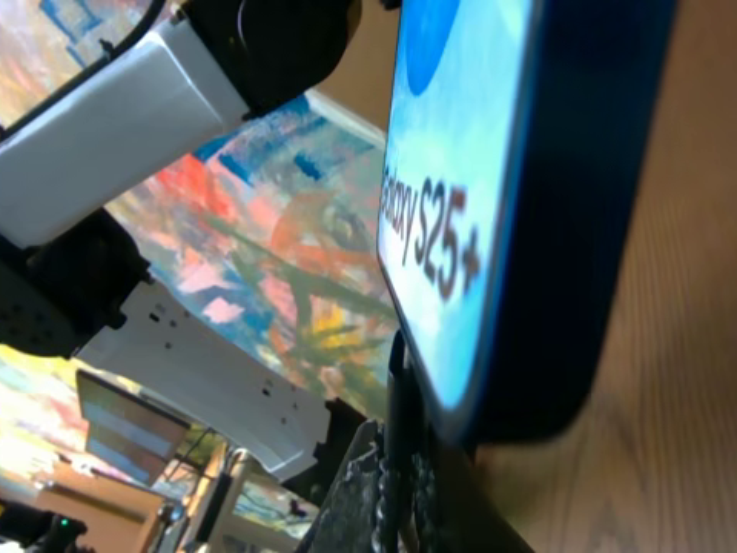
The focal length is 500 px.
Depth-wise, how much farther is the spot at pixel [209, 178] than the spot at pixel [660, 198]?
(A) 62.5 cm
(B) 36.3 cm
(A)
Depth estimate for the spot at pixel [684, 165], please.
(A) 41.6 cm
(B) 27.9 cm
(A)
I need the depth offset of the spot at pixel [326, 344] relative to the spot at pixel [653, 403], please.
(A) 228.9 cm
(B) 108.3 cm
(B)
How far back from the lens is the spot at pixel [40, 111]?
(A) 16.4 cm
(B) 26.9 cm
(B)
In this picture, how far from the camera is the spot at pixel [353, 486]?
(A) 12.9 cm
(B) 7.1 cm
(B)
How far would I have to move to get from the spot at pixel [209, 178] to the spot at pixel [653, 403] in a straight line?
(A) 413.5 cm
(B) 196.4 cm
(C) 93.3 cm
(D) 870.5 cm
(C)
What is the Euclidean distance between the spot at pixel [353, 486] and the spot at pixel [684, 165]?
(A) 141.1 cm
(B) 80.4 cm
(C) 45.9 cm
(D) 26.2 cm
(C)
